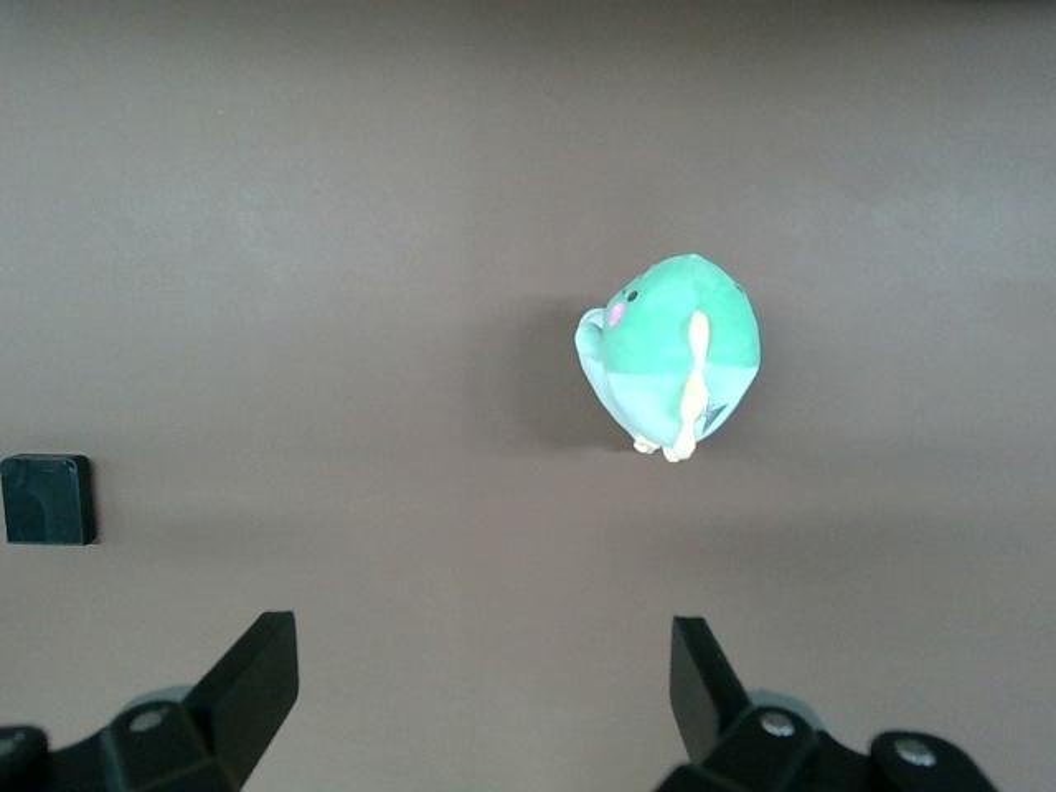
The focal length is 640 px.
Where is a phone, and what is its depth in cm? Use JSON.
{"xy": [47, 500], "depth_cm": 58.5}
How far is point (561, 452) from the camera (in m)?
0.584
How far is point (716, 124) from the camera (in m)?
0.544
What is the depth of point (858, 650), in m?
0.599
